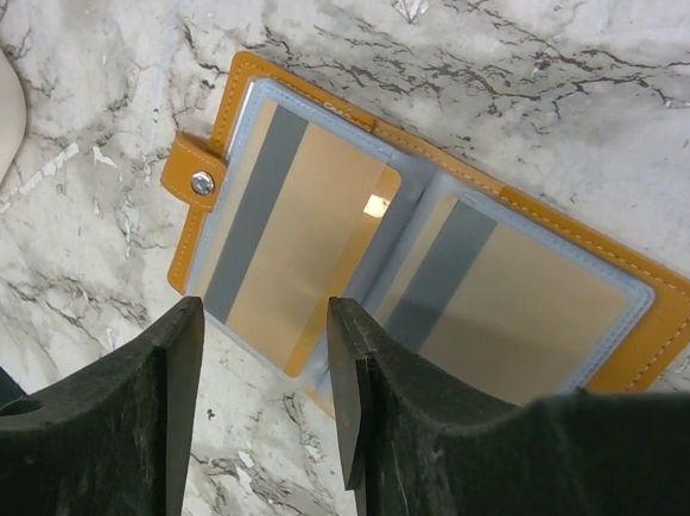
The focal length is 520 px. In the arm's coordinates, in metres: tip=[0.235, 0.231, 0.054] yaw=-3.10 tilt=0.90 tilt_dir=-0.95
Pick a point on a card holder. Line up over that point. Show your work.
Card holder: pixel (329, 189)
Where the gripper would land: (316, 286)
Gap right in the picture: about 0.005 m
Gap up in the picture: about 0.032 m
Picture right, in the arm's axes = (cos(yaw), sin(yaw)) = (cos(-3.10), sin(-3.10)) = (-0.999, -0.042)
Picture up, in the arm's axes = (-sin(yaw), cos(yaw)) = (0.042, -0.999)
Move = gap right * picture right + gap up * picture up = 0.005 * (-0.999, -0.042) + 0.032 * (0.042, -0.999) = (-0.004, -0.032) m
Goal = tip + move = (0.235, 0.231) + (-0.004, -0.032) = (0.231, 0.199) m
Length of the move = sqrt((-0.004)^2 + (-0.032)^2) = 0.032 m
Lined up before moving (within 0.02 m)? 0.032 >= 0.02, so no
